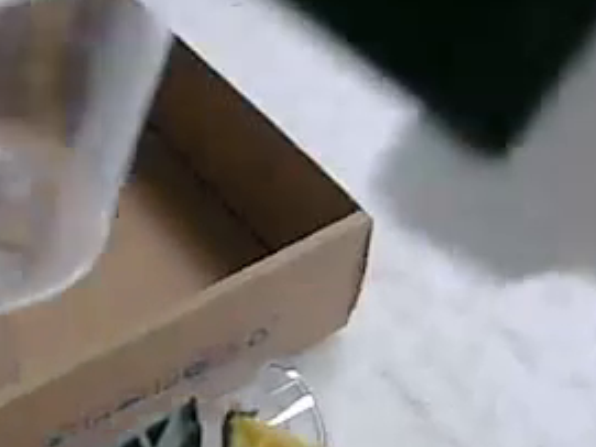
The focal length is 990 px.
Depth reading at point (196, 355) in millimetres? Number only.

274

distance from camera to point (102, 271) in millimetres? Number only.

333

For this image, determine the depth of point (335, 406). Measure in millimetres. Number only.

297

Tell me the distance from the camera to point (330, 238). Measure in millimetres. Number only.

278

